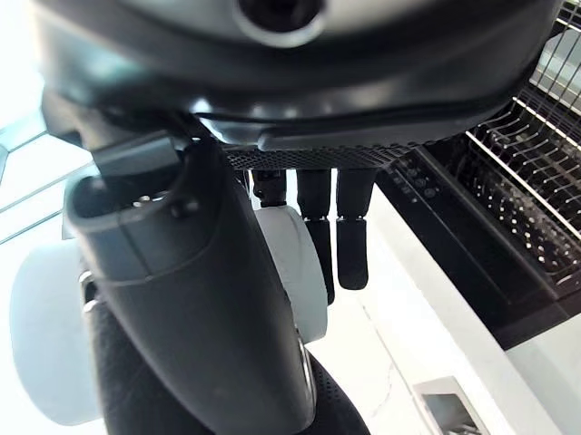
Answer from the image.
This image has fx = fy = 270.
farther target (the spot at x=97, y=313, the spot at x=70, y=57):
The spot at x=97, y=313
